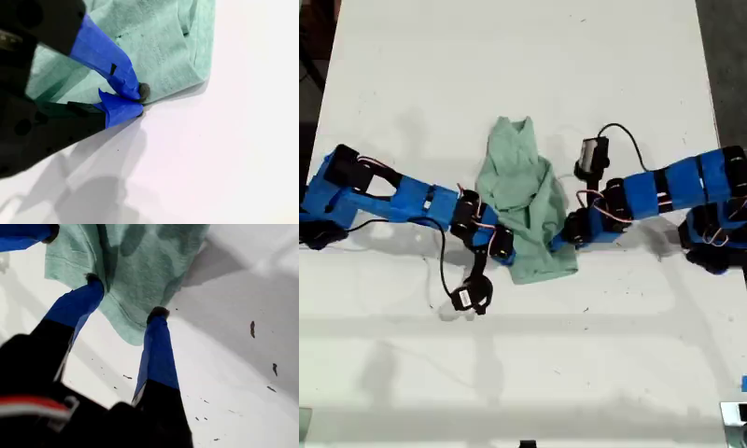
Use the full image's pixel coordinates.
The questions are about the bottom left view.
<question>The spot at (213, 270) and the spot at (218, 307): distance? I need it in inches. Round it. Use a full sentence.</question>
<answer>In the real scene, the spot at (213, 270) and the spot at (218, 307) are separated by 1 inch, point to point.</answer>
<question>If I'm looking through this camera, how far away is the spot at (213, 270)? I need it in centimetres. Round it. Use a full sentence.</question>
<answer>The estimated depth of the spot at (213, 270) from the camera is 14 centimetres.</answer>
